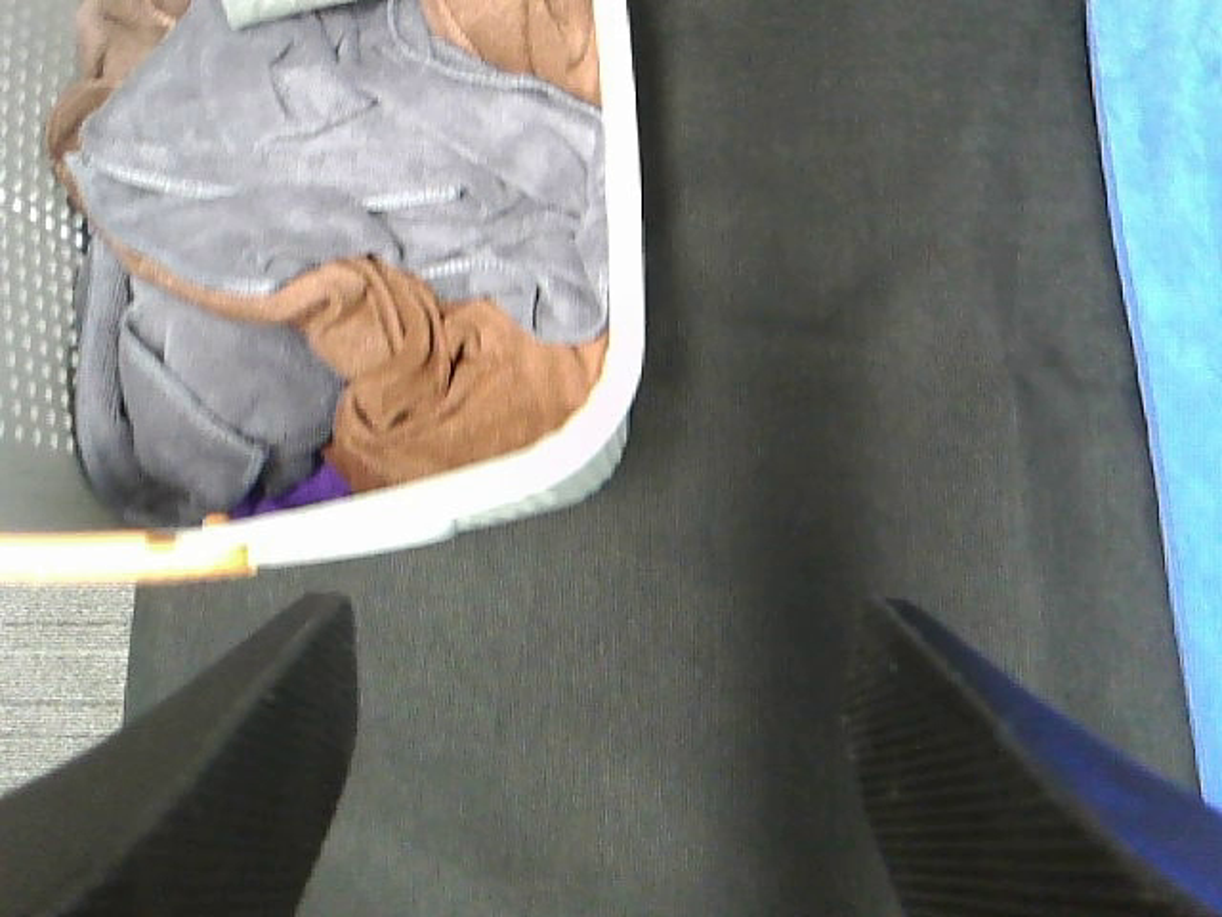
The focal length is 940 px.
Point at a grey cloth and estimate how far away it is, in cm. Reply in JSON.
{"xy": [201, 405], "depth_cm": 40.1}
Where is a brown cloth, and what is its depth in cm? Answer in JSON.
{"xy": [524, 37], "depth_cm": 43.7}
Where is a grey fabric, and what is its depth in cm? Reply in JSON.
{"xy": [888, 405], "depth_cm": 45.1}
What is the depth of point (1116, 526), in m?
0.433
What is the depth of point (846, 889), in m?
0.413
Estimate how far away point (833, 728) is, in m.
0.426
